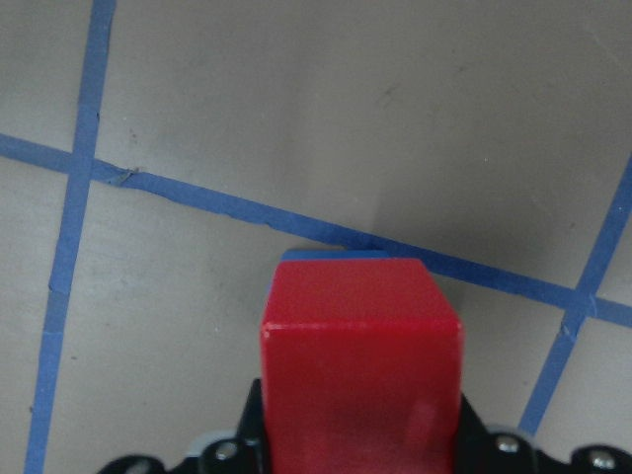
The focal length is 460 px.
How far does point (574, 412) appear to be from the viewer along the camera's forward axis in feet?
0.738

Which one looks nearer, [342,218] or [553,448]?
[342,218]

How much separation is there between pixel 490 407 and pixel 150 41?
9.05 inches

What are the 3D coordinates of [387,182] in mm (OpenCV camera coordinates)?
(31, -24, 204)

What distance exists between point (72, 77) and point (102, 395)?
0.500 feet

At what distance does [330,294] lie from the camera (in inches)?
5.44

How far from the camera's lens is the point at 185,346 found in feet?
0.733

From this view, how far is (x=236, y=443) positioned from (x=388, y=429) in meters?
0.042

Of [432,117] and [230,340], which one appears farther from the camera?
[230,340]

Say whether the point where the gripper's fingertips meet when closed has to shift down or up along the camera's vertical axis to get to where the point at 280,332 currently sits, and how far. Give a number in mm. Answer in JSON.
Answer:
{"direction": "up", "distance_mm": 33}

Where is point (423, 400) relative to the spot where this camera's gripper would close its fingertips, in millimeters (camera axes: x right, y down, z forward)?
(17, -13, -36)

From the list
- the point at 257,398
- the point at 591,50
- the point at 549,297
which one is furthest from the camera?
the point at 549,297

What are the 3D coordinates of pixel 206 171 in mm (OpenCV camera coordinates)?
(-50, -29, 205)

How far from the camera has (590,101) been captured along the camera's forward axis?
0.637 ft

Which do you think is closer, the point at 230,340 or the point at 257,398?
the point at 257,398

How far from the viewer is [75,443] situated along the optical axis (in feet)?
0.778

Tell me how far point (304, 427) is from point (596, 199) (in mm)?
164

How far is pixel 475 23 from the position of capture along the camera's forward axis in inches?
7.43

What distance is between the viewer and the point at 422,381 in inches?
4.84

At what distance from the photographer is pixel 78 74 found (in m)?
0.198

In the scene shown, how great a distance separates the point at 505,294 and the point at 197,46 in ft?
0.575

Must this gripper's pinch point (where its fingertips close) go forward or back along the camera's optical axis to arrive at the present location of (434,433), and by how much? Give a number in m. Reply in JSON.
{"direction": "back", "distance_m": 0.034}

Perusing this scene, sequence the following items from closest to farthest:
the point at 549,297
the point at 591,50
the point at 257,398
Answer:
the point at 257,398 < the point at 591,50 < the point at 549,297

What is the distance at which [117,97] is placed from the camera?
0.199 meters

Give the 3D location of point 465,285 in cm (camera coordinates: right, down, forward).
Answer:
(6.8, 2.3, 21.3)

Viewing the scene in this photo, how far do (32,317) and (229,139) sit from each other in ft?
0.430

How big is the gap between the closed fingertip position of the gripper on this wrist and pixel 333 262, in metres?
0.049
